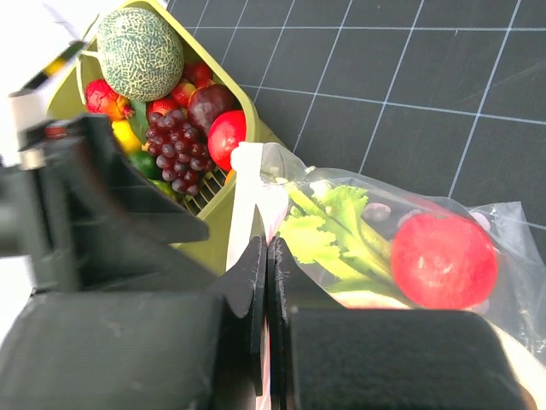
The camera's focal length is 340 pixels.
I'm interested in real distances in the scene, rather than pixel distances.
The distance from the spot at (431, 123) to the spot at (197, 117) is 303 mm.
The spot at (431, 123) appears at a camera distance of 399 mm.
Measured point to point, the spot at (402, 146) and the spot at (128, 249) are 342 mm apart.
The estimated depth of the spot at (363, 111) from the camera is 444 mm.
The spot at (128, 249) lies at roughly 183 mm from the camera.
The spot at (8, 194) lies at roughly 163 mm from the camera.
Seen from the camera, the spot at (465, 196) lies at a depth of 364 mm.
